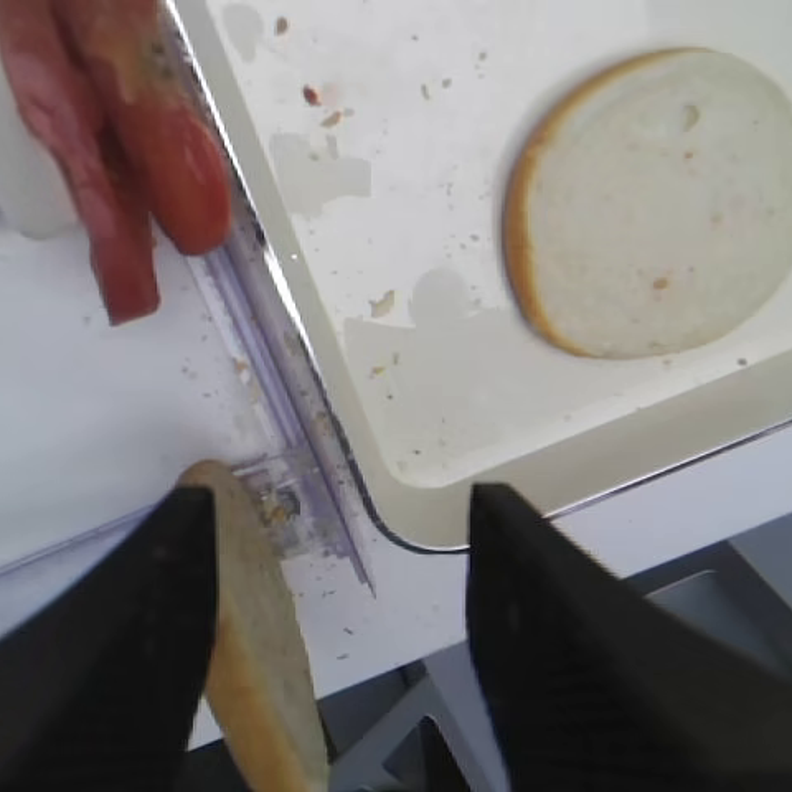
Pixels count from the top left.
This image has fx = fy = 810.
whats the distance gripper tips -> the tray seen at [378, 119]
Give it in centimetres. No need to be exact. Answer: Around 15 centimetres, I'd say.
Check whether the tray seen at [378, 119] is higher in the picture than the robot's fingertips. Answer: Yes.
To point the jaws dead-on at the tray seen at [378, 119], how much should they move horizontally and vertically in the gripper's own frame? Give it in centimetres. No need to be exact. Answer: The gripper should go 1 centimetre to the right and 5 centimetres up.
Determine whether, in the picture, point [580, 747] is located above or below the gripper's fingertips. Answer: Point [580, 747] appears below the gripper's fingertips in the picture.
